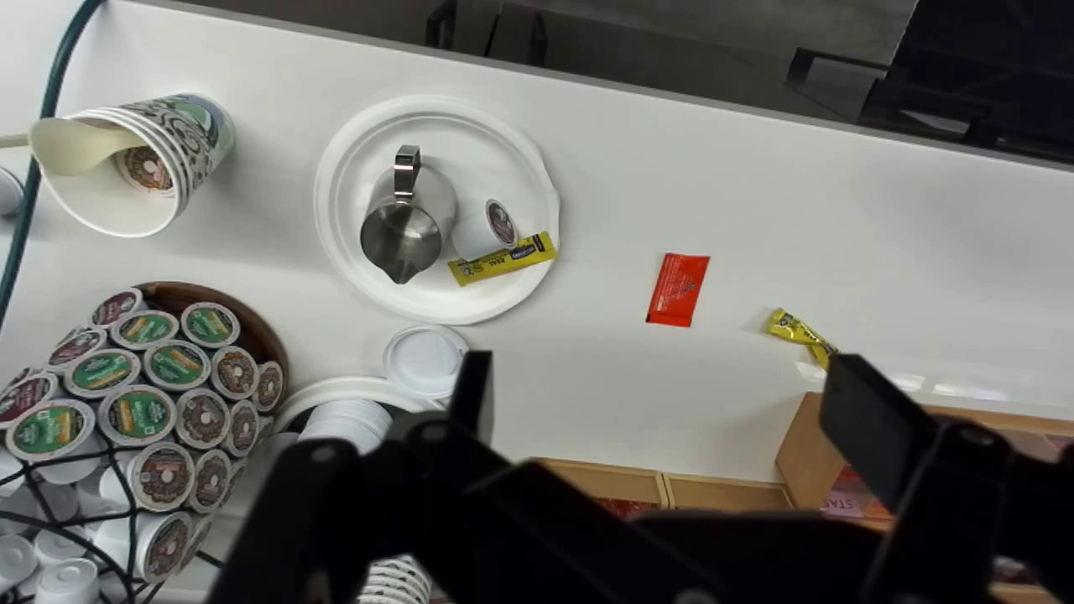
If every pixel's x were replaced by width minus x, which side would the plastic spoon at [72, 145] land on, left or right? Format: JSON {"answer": "right"}
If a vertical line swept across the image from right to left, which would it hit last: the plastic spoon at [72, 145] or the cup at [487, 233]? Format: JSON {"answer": "the plastic spoon"}
